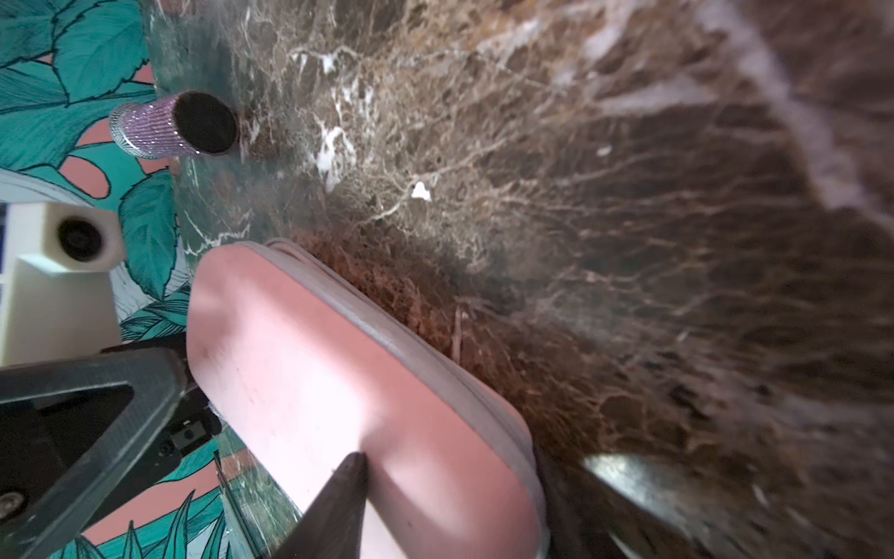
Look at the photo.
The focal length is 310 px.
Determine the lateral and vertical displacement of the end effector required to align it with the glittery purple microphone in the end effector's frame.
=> Left: 162 mm, up: 86 mm.
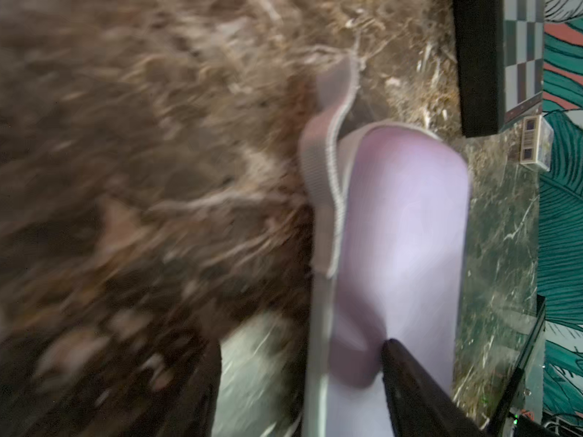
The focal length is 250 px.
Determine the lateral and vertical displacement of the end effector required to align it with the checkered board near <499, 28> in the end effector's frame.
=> Right: 157 mm, up: 122 mm.
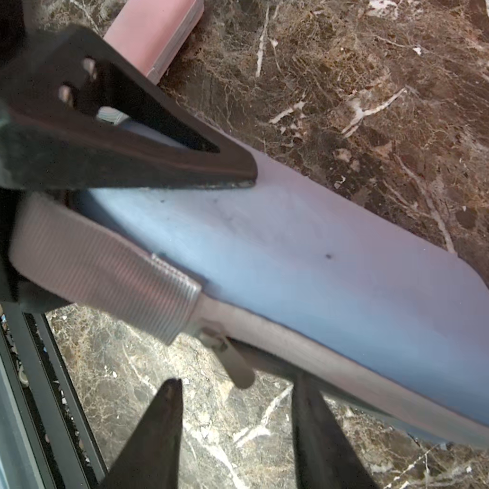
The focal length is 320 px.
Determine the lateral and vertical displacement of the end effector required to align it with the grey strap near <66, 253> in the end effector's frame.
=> Left: 47 mm, up: 39 mm.
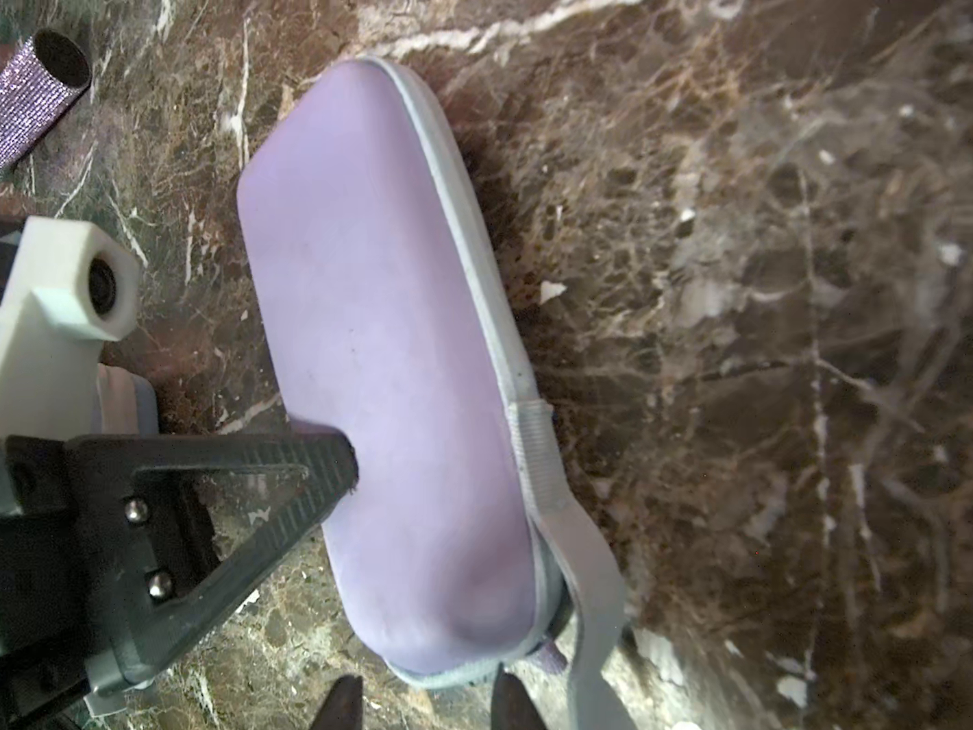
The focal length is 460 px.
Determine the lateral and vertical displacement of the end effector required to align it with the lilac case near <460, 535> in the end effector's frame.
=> Right: 9 mm, up: 9 mm.
